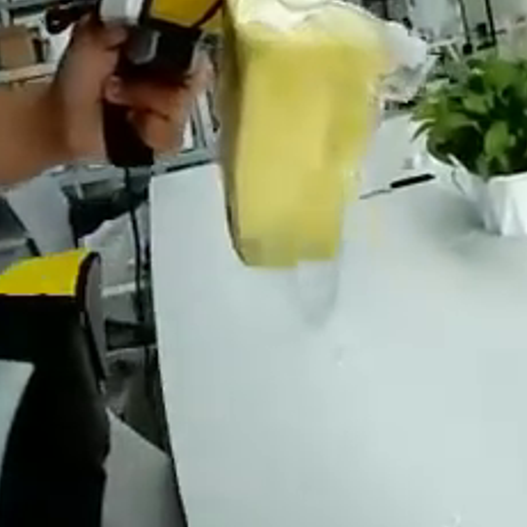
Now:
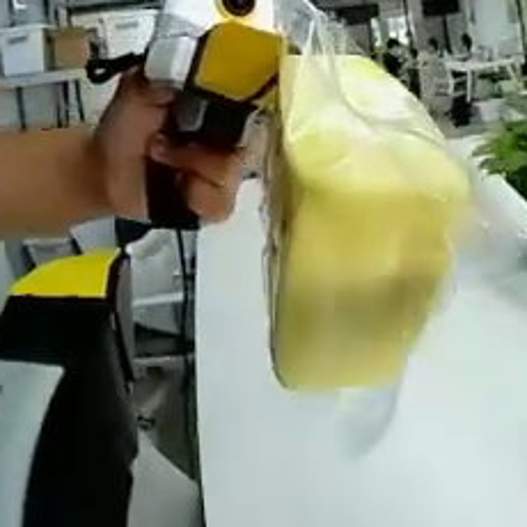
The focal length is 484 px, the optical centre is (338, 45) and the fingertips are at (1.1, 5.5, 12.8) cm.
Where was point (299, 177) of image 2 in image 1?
[246, 42]
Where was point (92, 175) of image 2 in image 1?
[51, 124]
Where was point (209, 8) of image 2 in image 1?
out of view
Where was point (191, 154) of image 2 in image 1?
[143, 92]
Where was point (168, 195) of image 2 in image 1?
[123, 135]
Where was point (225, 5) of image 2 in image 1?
out of view
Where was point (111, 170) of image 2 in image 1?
[69, 117]
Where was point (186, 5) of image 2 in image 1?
out of view
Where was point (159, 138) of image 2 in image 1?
[113, 80]
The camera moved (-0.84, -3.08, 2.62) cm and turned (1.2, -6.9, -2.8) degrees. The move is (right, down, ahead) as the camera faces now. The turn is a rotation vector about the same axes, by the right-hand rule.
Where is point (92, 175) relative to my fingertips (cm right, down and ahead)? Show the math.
Match in image 1: (51, 124)
Lens distortion: too large to triangulate
Estimated depth ~ 27.6 cm
Right of the camera ~ -15.9 cm
Down from the camera ~ 8.4 cm
From the fingertips = (right, down, depth) - fingertips = (-15.9, 8.4, 27.6) - (1.1, 5.5, 12.8) = (-17.0, 2.9, 14.8) cm
Between the fingers? no
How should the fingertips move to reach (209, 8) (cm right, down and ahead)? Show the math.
Match in image 1: out of view, so can't triangulate
Estimated depth ~ 27.6 cm
Right of the camera ~ -7.5 cm
Down from the camera ~ -2.2 cm
From the fingertips = (right, down, depth) - fingertips = (-7.5, -2.2, 27.6) - (1.1, 5.5, 12.8) = (-8.6, -7.7, 14.8) cm
Between the fingers? no
